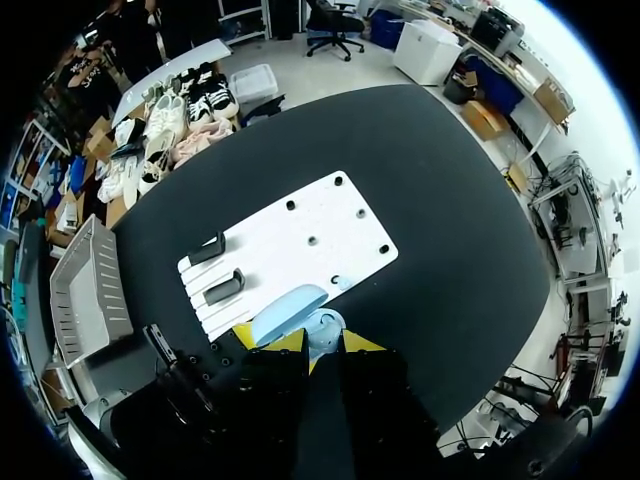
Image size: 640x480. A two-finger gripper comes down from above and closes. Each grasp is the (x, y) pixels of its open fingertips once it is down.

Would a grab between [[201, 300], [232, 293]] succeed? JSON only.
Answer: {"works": false, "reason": "finger_hits_object"}

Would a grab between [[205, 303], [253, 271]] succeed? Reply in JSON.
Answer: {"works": true}

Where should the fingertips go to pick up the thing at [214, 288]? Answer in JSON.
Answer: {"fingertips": [[222, 276], [236, 303]]}

